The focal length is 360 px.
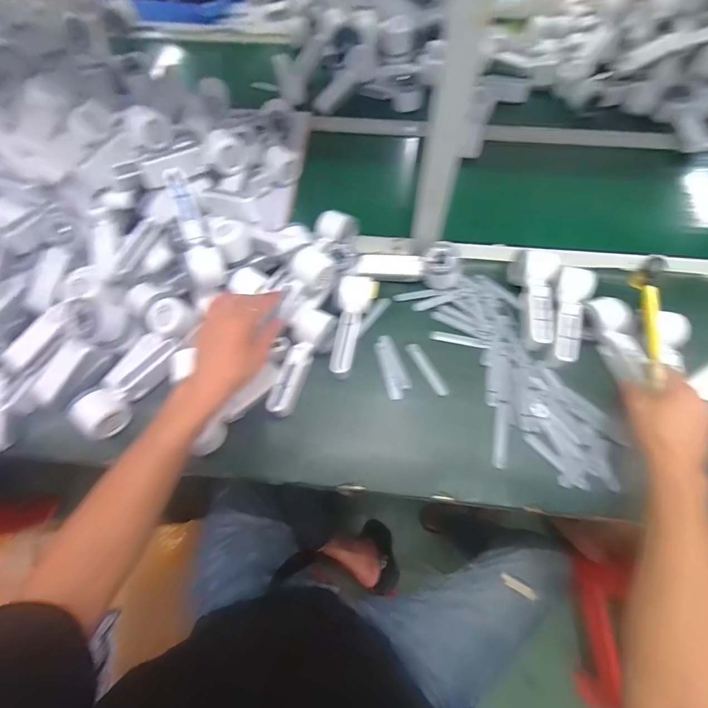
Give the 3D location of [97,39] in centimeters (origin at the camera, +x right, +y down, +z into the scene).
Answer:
(-58.0, -71.1, 81.5)

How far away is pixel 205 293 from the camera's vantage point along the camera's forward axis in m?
0.547

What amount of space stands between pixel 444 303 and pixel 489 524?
742 millimetres

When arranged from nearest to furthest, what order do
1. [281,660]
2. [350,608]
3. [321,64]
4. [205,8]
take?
[281,660] < [350,608] < [321,64] < [205,8]

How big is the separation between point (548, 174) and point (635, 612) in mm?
849

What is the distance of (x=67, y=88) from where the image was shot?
62.9 centimetres

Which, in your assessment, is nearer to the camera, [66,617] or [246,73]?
[66,617]

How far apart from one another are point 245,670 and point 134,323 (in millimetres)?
501

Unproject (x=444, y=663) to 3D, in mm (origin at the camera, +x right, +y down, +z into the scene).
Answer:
(131, 451, 525)

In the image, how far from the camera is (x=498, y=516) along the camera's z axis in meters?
1.020

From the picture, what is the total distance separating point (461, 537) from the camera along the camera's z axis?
102.6 centimetres

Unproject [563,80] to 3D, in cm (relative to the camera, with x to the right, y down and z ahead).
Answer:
(47.1, -61.5, 81.2)

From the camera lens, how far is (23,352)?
19.52 inches

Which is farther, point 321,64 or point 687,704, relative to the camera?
point 321,64

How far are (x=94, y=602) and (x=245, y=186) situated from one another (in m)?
0.598

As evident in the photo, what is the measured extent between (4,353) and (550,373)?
0.781 m

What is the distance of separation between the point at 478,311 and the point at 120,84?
0.834 meters

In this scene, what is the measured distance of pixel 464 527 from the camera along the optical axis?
1.029 meters

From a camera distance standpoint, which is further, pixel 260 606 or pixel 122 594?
pixel 122 594

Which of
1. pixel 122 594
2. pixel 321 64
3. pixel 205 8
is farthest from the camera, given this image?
pixel 205 8

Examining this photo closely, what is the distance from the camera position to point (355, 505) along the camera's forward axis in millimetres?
1111

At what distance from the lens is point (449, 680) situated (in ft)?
1.699

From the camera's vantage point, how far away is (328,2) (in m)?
0.835
